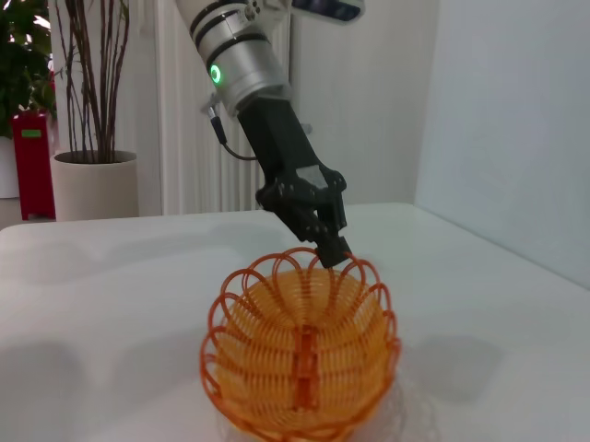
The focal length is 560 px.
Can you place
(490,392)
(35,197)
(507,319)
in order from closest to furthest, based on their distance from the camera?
(490,392), (507,319), (35,197)

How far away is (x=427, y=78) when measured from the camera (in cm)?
82.6

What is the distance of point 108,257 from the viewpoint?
2.015 feet

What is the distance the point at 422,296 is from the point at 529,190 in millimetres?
208

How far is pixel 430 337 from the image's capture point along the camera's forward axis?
46.2cm

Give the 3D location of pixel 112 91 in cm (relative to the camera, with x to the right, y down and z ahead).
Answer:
(-73.6, -51.3, 220.7)

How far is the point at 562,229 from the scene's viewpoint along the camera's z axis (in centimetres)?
60.0

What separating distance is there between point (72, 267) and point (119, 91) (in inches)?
77.40

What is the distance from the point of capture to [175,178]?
1721 millimetres

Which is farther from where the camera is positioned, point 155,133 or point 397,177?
point 155,133

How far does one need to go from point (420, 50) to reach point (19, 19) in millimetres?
2543

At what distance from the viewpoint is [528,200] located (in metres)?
0.645

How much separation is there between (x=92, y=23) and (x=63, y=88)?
0.403m

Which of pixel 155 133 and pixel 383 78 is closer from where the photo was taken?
pixel 383 78

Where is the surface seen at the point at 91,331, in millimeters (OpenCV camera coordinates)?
(-168, 89, 454)

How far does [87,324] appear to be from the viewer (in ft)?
1.527

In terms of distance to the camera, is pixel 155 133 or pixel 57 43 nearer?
pixel 155 133

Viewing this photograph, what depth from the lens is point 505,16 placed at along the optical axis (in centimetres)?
66.3

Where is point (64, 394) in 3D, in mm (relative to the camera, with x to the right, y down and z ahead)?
(-156, 114, 372)

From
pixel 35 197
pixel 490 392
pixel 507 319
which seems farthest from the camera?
pixel 35 197

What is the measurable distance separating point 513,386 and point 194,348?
0.774 ft

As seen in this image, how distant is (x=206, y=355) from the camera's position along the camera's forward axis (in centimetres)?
39.9

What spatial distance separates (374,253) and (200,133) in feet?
3.794
